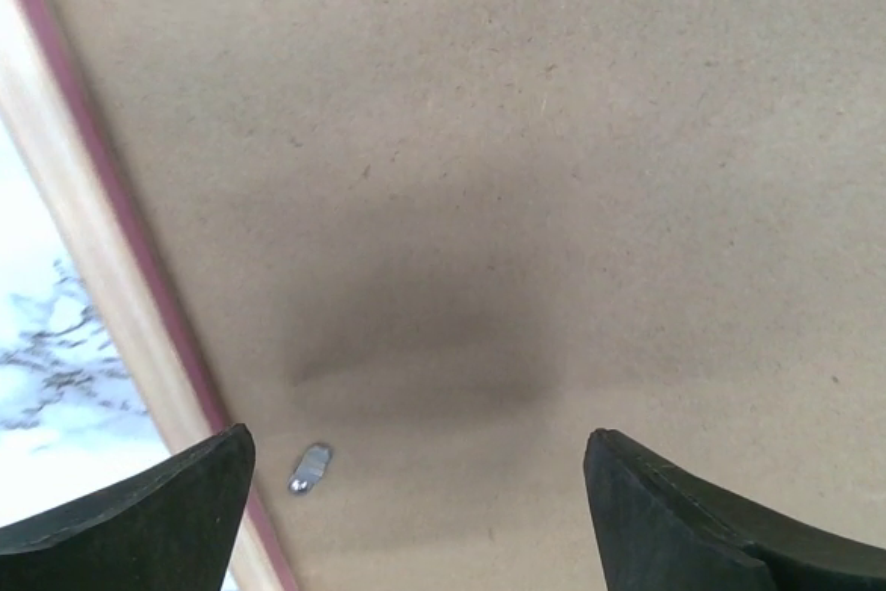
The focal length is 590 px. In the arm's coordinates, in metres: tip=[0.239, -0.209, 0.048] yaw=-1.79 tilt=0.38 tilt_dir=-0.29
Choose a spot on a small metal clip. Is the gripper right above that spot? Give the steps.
Small metal clip: pixel (316, 457)
Spot straight below the gripper: (423, 379)
Offset right in the picture ~ -0.034 m
Offset up in the picture ~ -0.026 m
Picture right, in the arm's axes = (cos(yaw), sin(yaw)) = (cos(-1.79), sin(-1.79)) = (-0.217, -0.976)
Picture up, in the arm's axes = (-sin(yaw), cos(yaw)) = (0.976, -0.217)
Move = offset right * picture right + offset up * picture up = -0.034 * (-0.217, -0.976) + (-0.026) * (0.976, -0.217) = (-0.018, 0.039) m
New position = tip + move = (0.239, -0.209) + (-0.018, 0.039) = (0.221, -0.170) m
Length of the move = sqrt((-0.018)**2 + 0.039**2) = 0.043 m
Lined up (within 0.02 m)? 0.043 >= 0.02, so no
